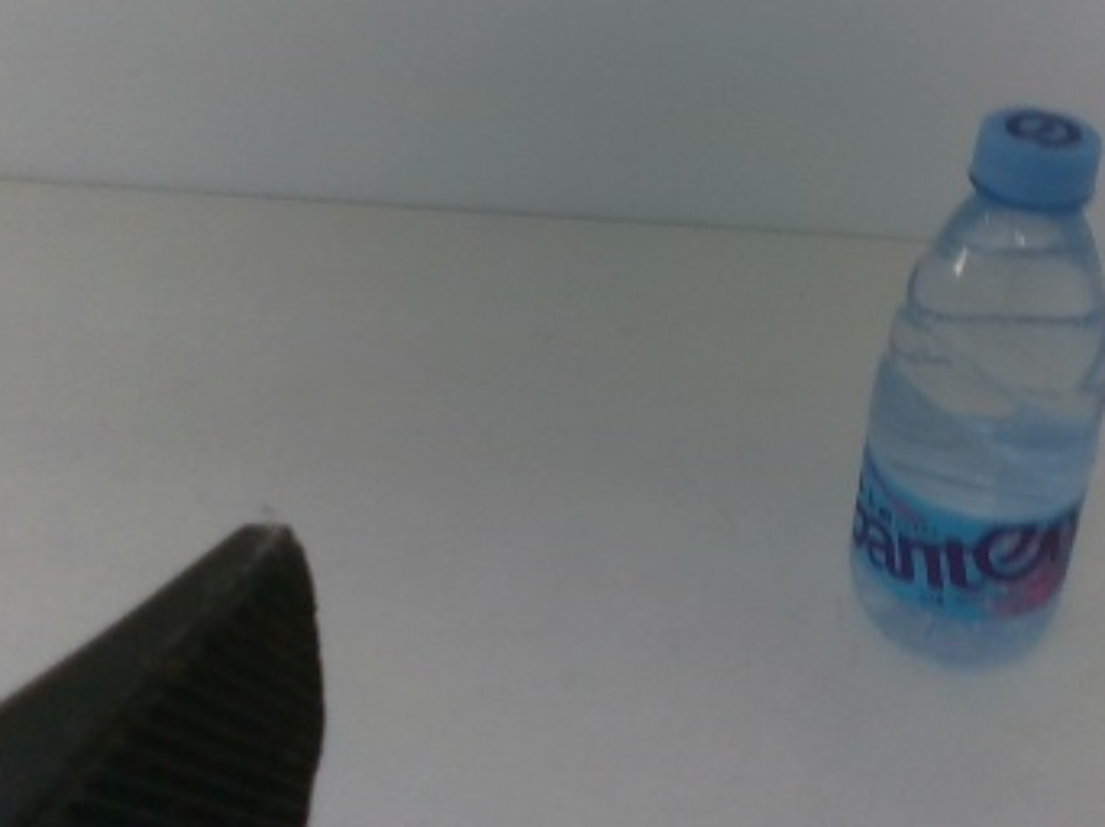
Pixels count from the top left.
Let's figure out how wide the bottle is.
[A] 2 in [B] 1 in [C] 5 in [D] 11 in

A

